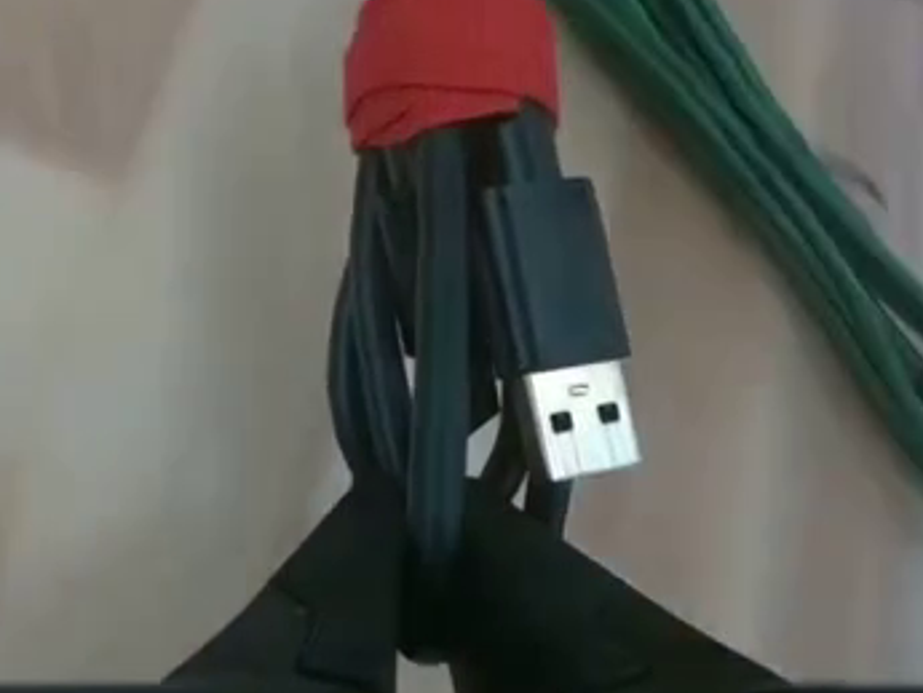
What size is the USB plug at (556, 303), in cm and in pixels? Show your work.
Physical size ≈ 3.3 cm
Endpoints: (536, 183), (585, 474)
Apparent size = √((585 − 536)² + (474 − 183)²) = 295 px
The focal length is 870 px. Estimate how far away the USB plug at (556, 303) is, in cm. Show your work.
Depth = focal length × physical size ÷ apparent size = 870 × 3.3 ÷ 295 = 9.7 cm
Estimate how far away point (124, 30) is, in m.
0.151
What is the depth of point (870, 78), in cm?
20.0
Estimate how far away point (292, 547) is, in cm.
14.0
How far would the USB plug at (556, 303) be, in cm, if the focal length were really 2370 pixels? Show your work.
Depth = focal length × physical size ÷ apparent size = 2370 × 3.3 ÷ 295 = 26.5 cm
